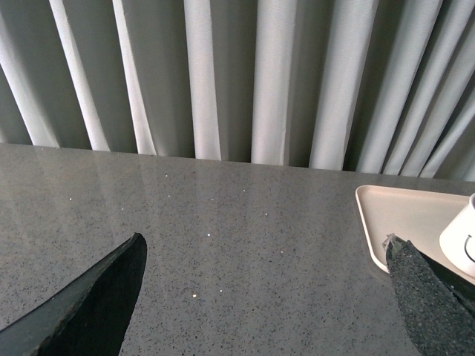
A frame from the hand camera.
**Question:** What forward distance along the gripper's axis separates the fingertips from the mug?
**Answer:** About 23.4 cm

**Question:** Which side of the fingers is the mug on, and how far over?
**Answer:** Right by 29.6 cm

